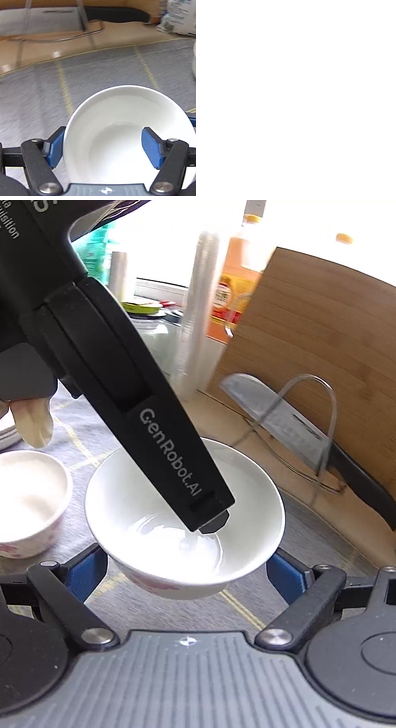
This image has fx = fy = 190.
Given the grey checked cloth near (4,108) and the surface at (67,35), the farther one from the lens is the surface at (67,35).
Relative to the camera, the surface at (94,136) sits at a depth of 0.160 metres.
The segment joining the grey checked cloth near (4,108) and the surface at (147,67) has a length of 0.253 metres.
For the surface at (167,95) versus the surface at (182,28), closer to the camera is the surface at (167,95).
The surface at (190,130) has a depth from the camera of 0.147 metres.
